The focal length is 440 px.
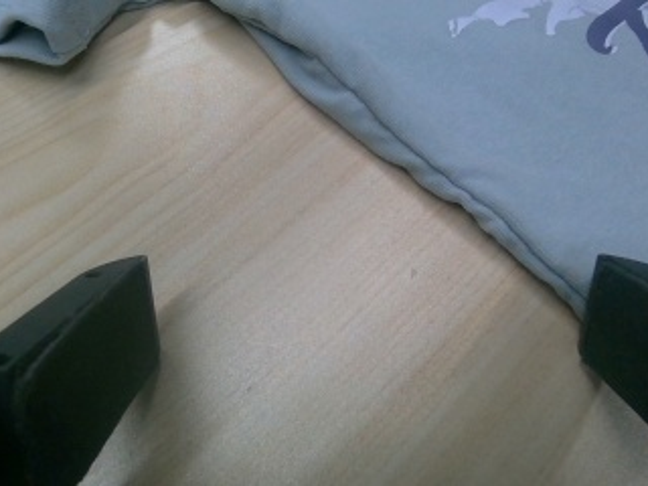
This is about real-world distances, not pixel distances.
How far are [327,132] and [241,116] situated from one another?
2.5 centimetres

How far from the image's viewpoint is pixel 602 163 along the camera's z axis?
11.3cm

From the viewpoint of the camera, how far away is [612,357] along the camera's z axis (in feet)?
0.26

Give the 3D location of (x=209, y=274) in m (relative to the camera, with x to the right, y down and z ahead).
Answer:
(-0.027, 0.007, 0.103)

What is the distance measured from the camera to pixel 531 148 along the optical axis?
115mm

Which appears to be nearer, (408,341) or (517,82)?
(408,341)

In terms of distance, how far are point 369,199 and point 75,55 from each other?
0.343ft

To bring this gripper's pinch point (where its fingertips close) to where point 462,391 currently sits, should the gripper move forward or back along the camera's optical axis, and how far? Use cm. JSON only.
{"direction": "back", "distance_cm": 2.2}

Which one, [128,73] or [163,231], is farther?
[128,73]

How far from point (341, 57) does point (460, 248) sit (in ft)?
0.21

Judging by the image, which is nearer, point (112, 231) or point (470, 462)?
point (470, 462)

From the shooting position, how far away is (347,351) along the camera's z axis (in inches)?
3.73

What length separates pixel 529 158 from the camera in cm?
11.3

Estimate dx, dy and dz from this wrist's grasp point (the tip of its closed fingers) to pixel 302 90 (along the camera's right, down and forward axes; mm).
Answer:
(-16, -51, 16)

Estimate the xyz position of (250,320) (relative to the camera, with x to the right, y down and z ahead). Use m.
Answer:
(-0.016, 0.017, 0.098)

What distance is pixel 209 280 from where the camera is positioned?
10.2 centimetres

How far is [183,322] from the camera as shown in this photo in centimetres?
9.7

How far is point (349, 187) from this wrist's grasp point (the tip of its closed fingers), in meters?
0.02

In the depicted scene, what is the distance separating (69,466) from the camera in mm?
61

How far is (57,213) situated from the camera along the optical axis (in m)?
0.11

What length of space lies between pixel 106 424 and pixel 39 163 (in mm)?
82

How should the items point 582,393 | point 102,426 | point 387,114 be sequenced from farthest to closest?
1. point 387,114
2. point 582,393
3. point 102,426

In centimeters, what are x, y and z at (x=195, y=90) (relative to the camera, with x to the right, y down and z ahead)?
(-3.8, -4.6, 13.0)

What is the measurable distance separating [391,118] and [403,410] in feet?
0.24

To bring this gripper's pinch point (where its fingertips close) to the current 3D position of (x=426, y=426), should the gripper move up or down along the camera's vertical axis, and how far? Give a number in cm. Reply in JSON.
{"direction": "down", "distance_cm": 3.0}

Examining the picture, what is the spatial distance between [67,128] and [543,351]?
0.14 m

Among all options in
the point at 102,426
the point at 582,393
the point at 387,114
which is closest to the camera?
the point at 102,426
